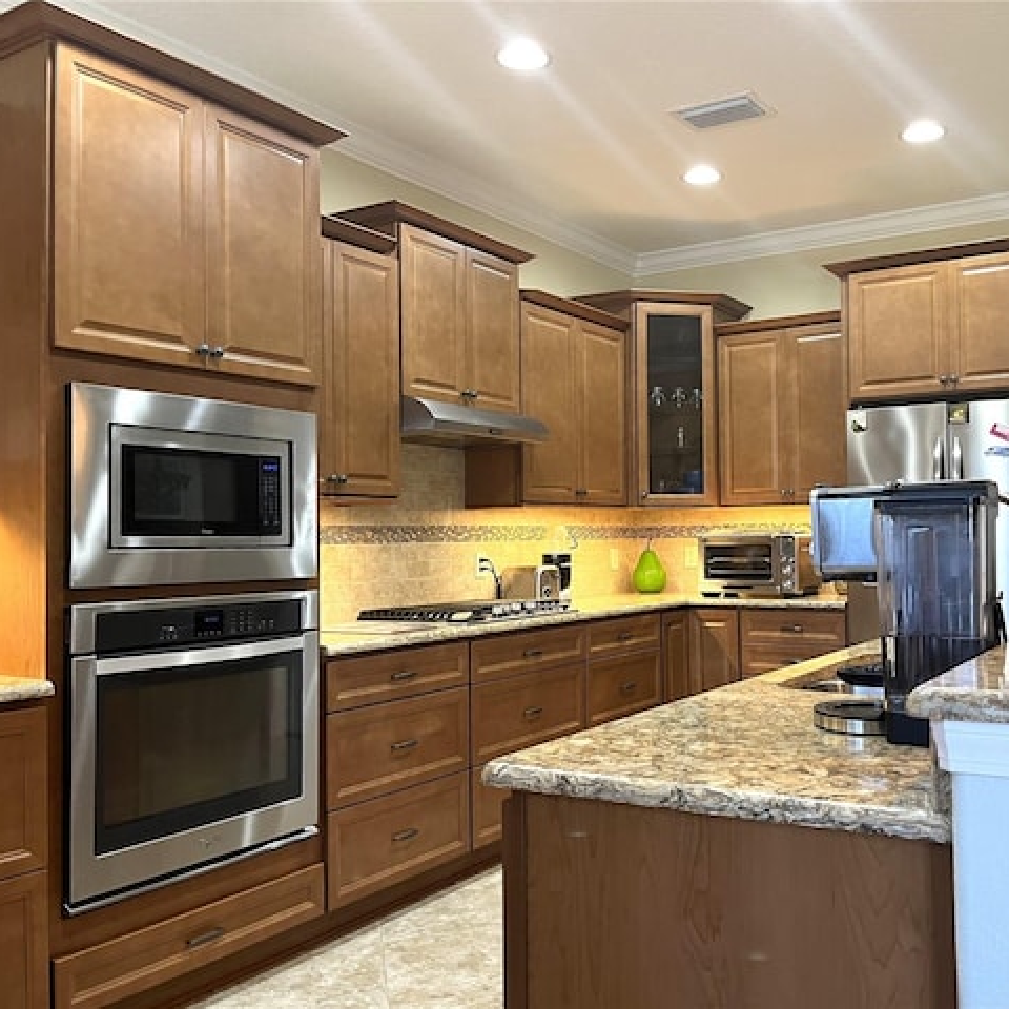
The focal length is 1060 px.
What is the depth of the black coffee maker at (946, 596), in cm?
157.5
